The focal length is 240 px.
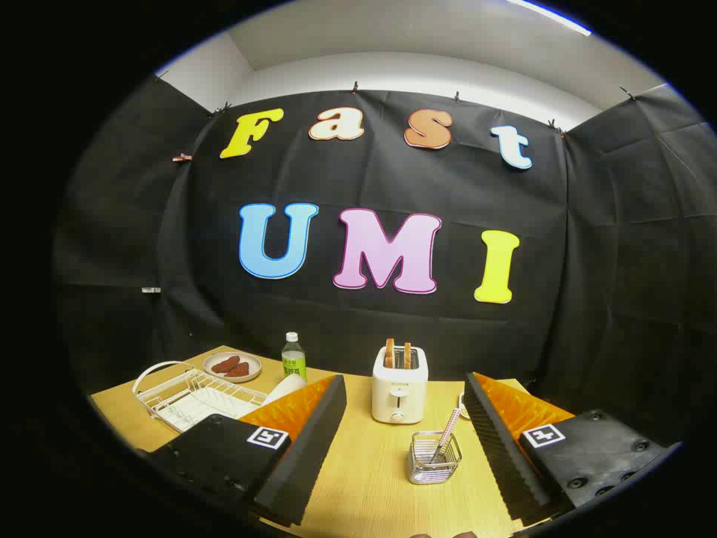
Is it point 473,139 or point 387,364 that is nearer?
point 387,364

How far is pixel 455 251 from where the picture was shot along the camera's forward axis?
0.800 m

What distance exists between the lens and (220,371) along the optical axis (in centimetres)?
61.6

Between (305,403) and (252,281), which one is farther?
(252,281)

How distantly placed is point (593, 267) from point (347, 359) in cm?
102.0

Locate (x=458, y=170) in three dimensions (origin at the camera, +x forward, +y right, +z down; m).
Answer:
(0.813, 0.361, -0.441)

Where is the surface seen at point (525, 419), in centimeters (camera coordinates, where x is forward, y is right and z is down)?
(6.6, 6.6, 7.4)

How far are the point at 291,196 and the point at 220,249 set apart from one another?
14.96 inches

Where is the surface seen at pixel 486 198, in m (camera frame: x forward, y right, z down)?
(0.797, 0.468, -0.316)

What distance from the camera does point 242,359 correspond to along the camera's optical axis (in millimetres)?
735

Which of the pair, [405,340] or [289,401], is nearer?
[289,401]

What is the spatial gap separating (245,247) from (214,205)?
29.7 centimetres

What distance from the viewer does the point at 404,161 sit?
83.3cm

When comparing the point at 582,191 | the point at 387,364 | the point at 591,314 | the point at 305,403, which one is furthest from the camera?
the point at 582,191

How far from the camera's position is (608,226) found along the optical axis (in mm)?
536

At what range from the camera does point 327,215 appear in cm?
84.7

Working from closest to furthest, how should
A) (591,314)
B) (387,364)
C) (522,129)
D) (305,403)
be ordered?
(305,403) → (387,364) → (591,314) → (522,129)

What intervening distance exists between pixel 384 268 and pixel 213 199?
82.6 cm

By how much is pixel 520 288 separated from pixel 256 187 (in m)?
1.126

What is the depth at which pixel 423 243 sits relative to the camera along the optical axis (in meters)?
0.812

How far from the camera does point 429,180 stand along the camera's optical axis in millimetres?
822

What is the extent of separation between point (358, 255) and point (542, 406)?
77.4 centimetres

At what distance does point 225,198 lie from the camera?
2.942 ft
